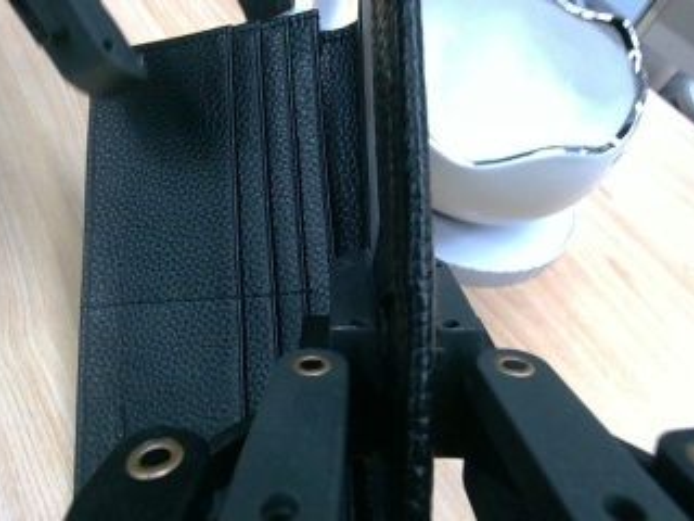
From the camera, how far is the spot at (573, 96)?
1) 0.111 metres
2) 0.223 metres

2) 0.223 metres

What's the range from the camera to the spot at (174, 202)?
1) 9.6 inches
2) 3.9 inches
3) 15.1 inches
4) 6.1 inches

4) 6.1 inches

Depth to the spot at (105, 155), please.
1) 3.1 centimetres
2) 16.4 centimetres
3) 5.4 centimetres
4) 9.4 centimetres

2) 16.4 centimetres

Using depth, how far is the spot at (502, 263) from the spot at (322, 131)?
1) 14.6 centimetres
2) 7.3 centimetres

1) 14.6 centimetres

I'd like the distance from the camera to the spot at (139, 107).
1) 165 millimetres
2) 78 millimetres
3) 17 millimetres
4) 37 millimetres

1) 165 millimetres

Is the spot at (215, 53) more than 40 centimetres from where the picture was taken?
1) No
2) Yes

1) No

